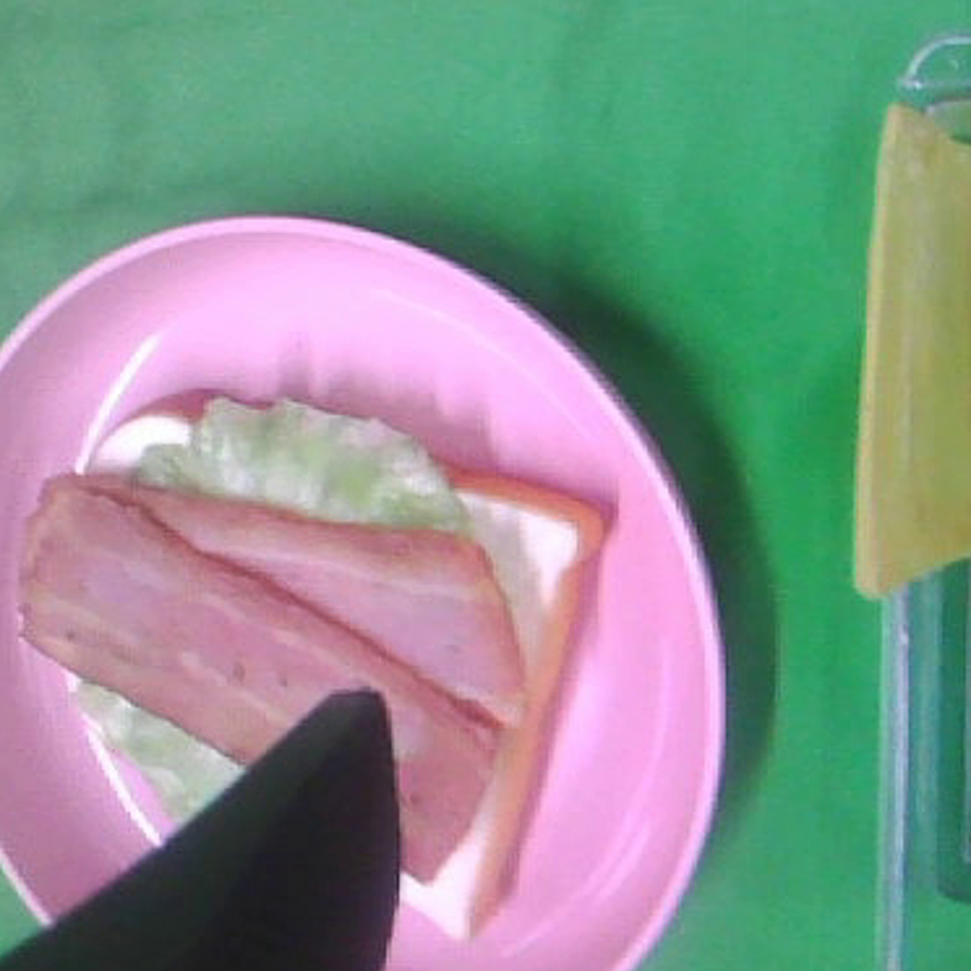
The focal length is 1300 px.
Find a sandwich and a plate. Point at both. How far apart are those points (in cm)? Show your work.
Sandwich: at (246, 562), depth ~ 31.4 cm
Plate: at (338, 319), depth ~ 32.6 cm
Offset in the image plane ~ 6.2 cm
Depth offset = 32.6 - 31.4 = 1.2 cm
Total distance = sqrt(offset in the image plane**2 + depth offset**2) = sqrt(6.2**2 + 1.2**2) = 6.3 cm
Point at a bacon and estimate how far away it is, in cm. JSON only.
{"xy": [137, 609], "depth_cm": 32.0}
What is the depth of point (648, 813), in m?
0.312
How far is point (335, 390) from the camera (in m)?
0.330
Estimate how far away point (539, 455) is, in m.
0.319
